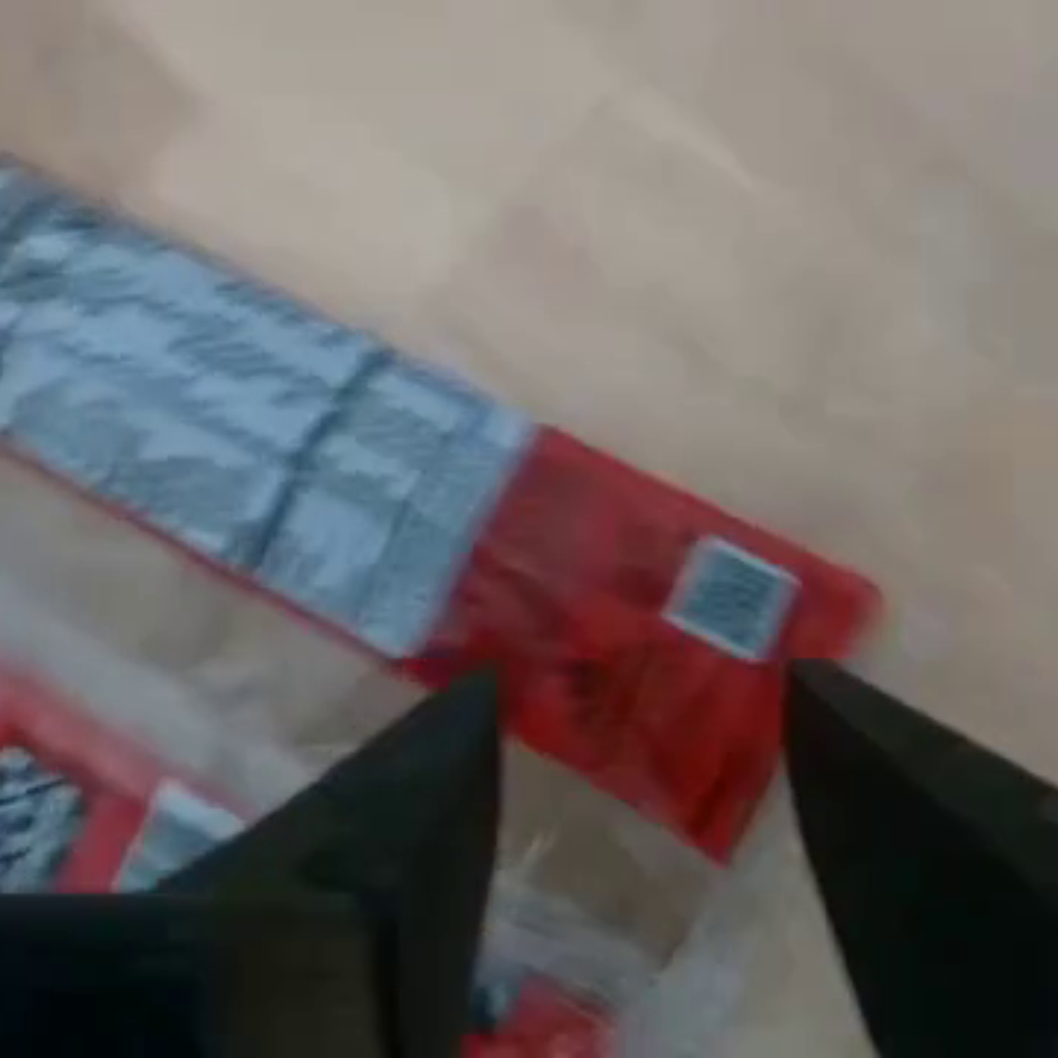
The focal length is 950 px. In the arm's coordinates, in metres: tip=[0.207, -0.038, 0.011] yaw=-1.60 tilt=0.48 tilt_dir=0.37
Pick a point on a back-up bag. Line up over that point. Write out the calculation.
Back-up bag: pixel (633, 630)
Spot straight below the gripper: (652, 685)
Error right in the image ~ -0.003 m
Error up in the image ~ 0.007 m
Image right, in the arm's axes = (cos(yaw), sin(yaw)) = (cos(-1.60), sin(-1.60)) = (-0.029, -1.000)
Image up, in the arm's axes = (-sin(yaw), cos(yaw)) = (1.000, -0.029)
Move = error right * image right + error up * image up = -0.003 * (-0.029, -1.000) + 0.007 * (1.000, -0.029) = (0.007, 0.003) m
Target = tip + move = (0.207, -0.038) + (0.007, 0.003) = (0.214, -0.035) m
Distance to move = sqrt(0.007**2 + 0.003**2) = 0.008 m
Lined up before moving (within 0.02 m)? 0.008 < 0.02, so yes
